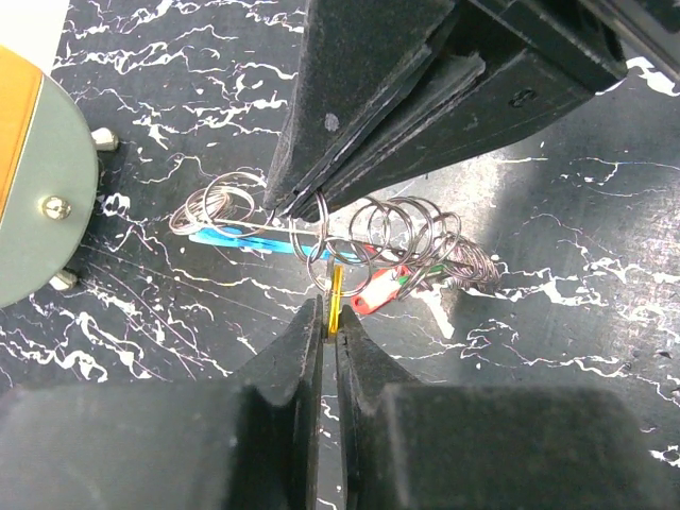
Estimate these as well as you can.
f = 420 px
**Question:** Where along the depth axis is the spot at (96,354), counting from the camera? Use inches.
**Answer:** Approx. 16.5 inches.

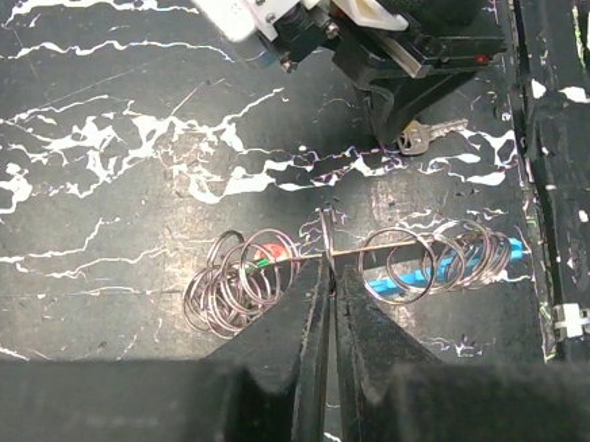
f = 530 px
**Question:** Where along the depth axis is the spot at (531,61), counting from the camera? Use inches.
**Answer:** Approx. 14.3 inches.

